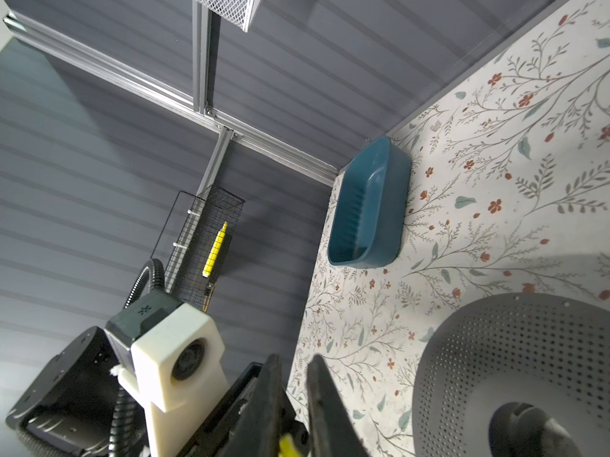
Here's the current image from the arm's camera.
Operator: Find the distance between pixel (158, 364) and the camera. Use inches. Format: JSON
Robot: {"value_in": 4}
Operator: From where this photo was taken, how far away is pixel (131, 90) (inches)? Format: JSON
Robot: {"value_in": 27}
Operator: Which is closer: pixel (129, 383), pixel (16, 407)? Format: JSON
Robot: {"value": "pixel (129, 383)"}
Operator: Is pixel (228, 299) more in the foreground than pixel (382, 109)? Format: JSON
Robot: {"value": false}
Operator: 58 inches — is pixel (182, 60) closer than that to the camera? Format: JSON
Robot: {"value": true}
Operator: How far do you reckon pixel (129, 383) is from pixel (131, 90) (inches)? Format: JSON
Robot: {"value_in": 32}
